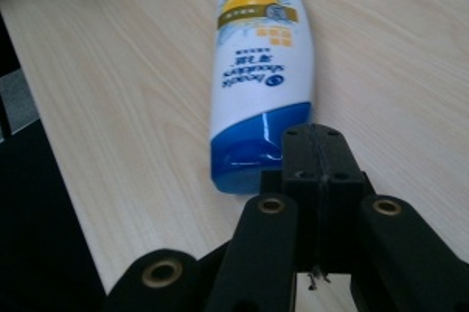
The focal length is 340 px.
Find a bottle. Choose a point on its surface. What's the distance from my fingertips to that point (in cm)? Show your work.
Where the fingertips would meet: pixel (302, 145), depth: about 11.2 cm
Bottle: pixel (263, 55), depth: about 18.3 cm
Forward = object depth - fingertip depth = 18.3 - 11.2 = 7.1 cm
Right of the fingertips: about -1.6 cm
Down from the fingertips: about -4.5 cm
Total distance = sqrt(forward^2 + right^2 + down^2) = sqrt(7.1^2 + (-1.6)^2 + (-4.5)^2) = 8.6 cm
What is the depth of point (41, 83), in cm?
25.9
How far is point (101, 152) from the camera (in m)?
0.21
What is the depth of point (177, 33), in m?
0.27
